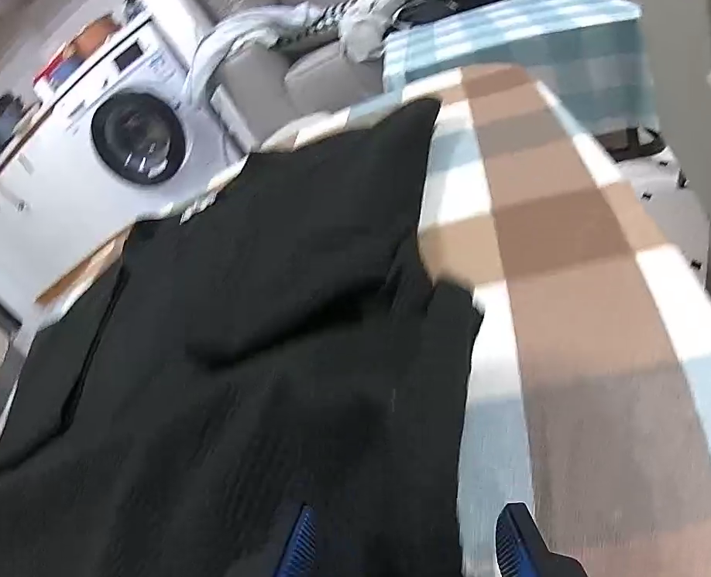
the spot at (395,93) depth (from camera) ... 559 millimetres
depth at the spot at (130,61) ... 1931 millimetres
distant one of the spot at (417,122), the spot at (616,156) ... the spot at (616,156)
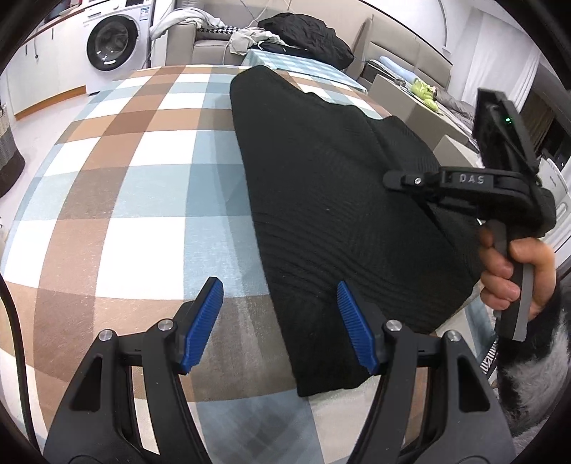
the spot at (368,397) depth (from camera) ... 121 millimetres
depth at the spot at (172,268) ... 153 millimetres
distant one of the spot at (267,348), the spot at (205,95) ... the spot at (205,95)
